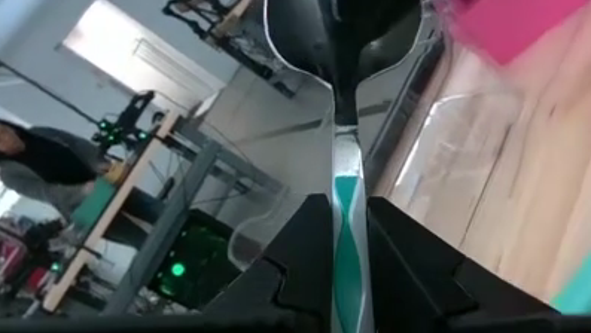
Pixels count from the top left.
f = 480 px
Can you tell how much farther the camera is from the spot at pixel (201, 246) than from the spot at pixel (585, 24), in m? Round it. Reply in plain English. The camera's distance to the spot at pixel (201, 246) is greater than its distance to the spot at pixel (585, 24) by 2.3 metres.
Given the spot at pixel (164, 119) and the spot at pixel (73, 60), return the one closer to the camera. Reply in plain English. Of the two, the spot at pixel (164, 119) and the spot at pixel (73, 60), the one nearest the camera is the spot at pixel (164, 119).
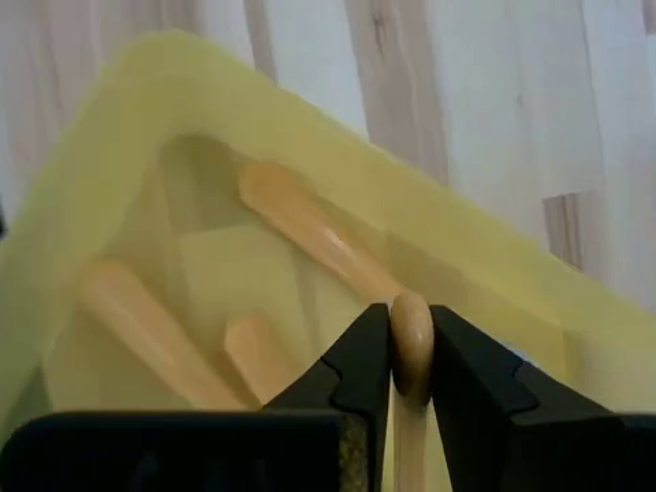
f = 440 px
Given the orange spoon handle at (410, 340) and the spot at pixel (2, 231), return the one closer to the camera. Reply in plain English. Of the two, the orange spoon handle at (410, 340) and the spot at pixel (2, 231), the one nearest the camera is the orange spoon handle at (410, 340).
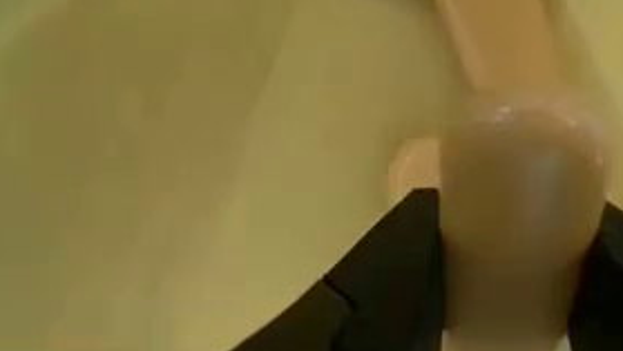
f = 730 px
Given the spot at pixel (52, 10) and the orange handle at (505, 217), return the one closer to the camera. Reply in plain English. Of the two, the spot at pixel (52, 10) and the orange handle at (505, 217), the one nearest the camera is the orange handle at (505, 217).
